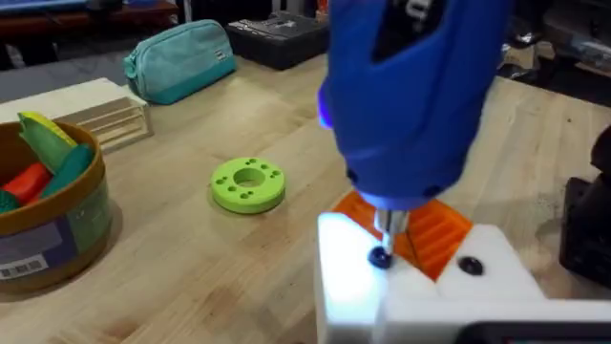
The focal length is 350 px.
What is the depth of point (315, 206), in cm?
41.9
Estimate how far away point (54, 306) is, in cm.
29.1
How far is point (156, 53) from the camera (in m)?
0.553
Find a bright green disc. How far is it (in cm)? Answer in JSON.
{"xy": [247, 183], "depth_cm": 43.5}
